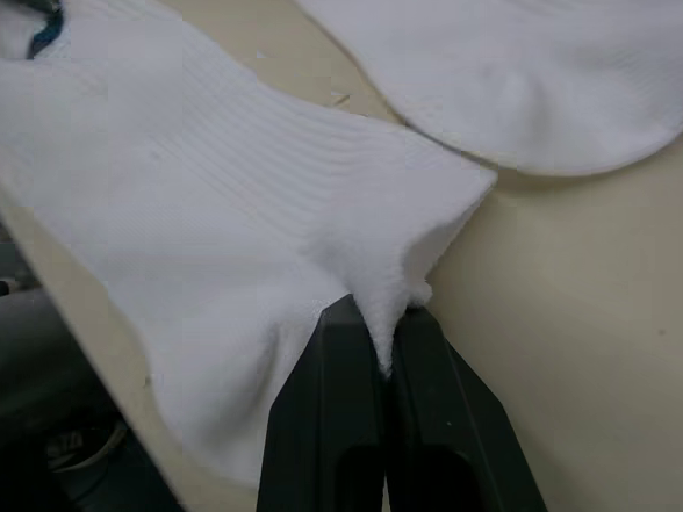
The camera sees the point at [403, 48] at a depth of 14 centimetres.
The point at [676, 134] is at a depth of 12 centimetres.
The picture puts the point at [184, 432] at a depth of 10 centimetres.
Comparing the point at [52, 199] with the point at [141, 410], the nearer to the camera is the point at [141, 410].
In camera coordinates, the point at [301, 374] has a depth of 7 centimetres.
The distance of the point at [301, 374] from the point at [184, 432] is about 4 centimetres.
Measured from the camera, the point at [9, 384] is 30 centimetres away.
